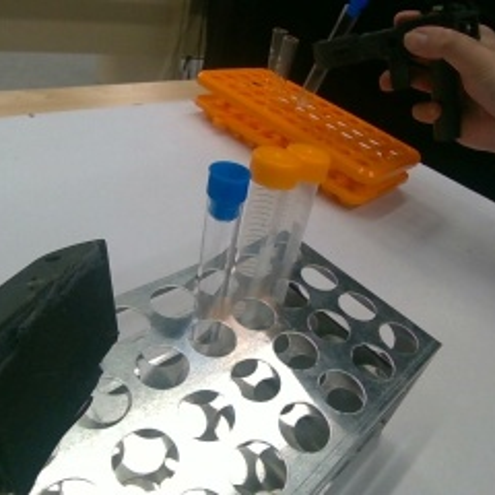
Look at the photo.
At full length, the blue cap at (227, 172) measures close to 2.2 centimetres.
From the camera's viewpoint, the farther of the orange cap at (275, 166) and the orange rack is the orange rack.
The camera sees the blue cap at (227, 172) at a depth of 16.8 centimetres.
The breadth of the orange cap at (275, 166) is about 2.0 centimetres.
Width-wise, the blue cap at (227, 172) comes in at 1.5 centimetres.
